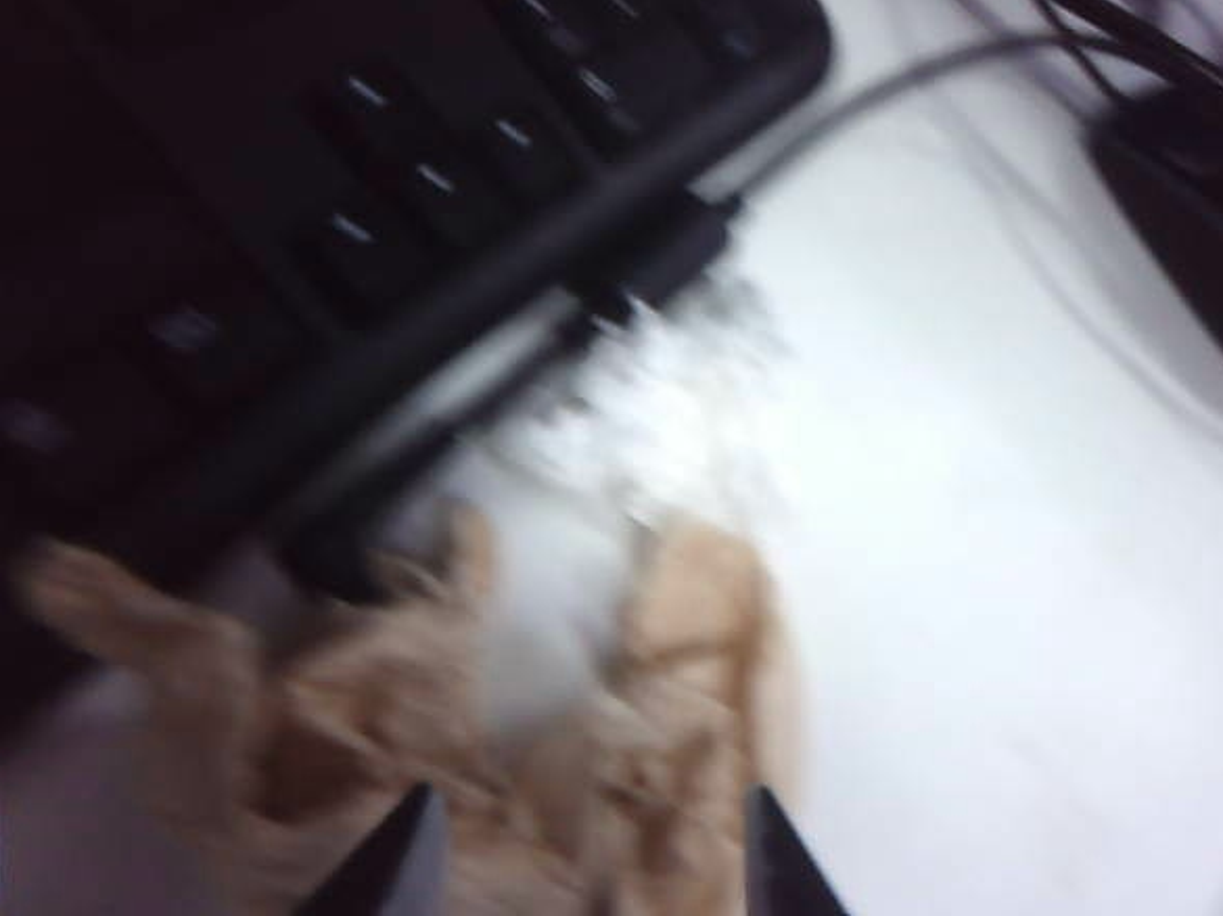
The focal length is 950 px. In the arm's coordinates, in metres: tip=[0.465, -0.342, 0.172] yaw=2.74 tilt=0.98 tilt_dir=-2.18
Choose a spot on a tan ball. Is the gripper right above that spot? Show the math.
Tan ball: at (628, 730)
Where the gripper would land: (506, 819)
Offset right in the picture ≈ 0.018 m
Offset up in the picture ≈ 0.013 m
Picture right, in the arm's axes = (cos(yaw), sin(yaw)) = (cos(2.74), sin(2.74)) = (-0.920, 0.391)
Picture up, in the arm's axes = (-sin(yaw), cos(yaw)) = (-0.391, -0.920)
Move = offset right · picture right + offset up · picture up = 0.018 · (-0.920, 0.391) + 0.013 · (-0.391, -0.920) = (-0.022, -0.005) m
New position = tip + move = (0.465, -0.342) + (-0.022, -0.005) = (0.443, -0.347) m
Distance to move = √((-0.022)² + (-0.005)²) = 0.023 m
Lined up (within 0.02 m)? 0.023 ≥ 0.02, so no
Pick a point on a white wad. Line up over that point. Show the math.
White wad: at (657, 394)
Where the gripper would land: (506, 819)
Offset right in the picture ≈ 0.018 m
Offset up in the picture ≈ 0.070 m
Picture right, in the arm's axes = (cos(yaw), sin(yaw)) = (cos(2.74), sin(2.74)) = (-0.920, 0.391)
Picture up, in the arm's axes = (-sin(yaw), cos(yaw)) = (-0.391, -0.920)
Move = offset right · picture right + offset up · picture up = 0.018 · (-0.920, 0.391) + 0.070 · (-0.391, -0.920) = (-0.044, -0.057) m
New position = tip + move = (0.465, -0.342) + (-0.044, -0.057) = (0.421, -0.399) m
Distance to move = √((-0.044)² + (-0.057)²) = 0.072 m
Lined up before the move (within 0.02 m)? 0.072 ≥ 0.02, so no
